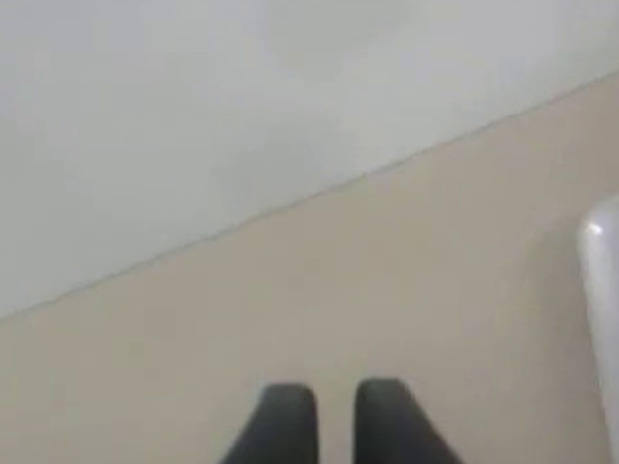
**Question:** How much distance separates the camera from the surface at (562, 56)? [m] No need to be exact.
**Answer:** 0.67 meters

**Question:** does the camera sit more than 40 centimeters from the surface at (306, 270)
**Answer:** yes

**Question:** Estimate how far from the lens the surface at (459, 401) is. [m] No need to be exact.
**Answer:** 0.60 meters

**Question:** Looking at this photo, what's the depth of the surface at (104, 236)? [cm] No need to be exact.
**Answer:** 75 centimeters

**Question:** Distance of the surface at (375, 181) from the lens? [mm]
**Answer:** 748 millimeters

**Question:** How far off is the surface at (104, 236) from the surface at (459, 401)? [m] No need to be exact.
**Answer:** 0.31 meters

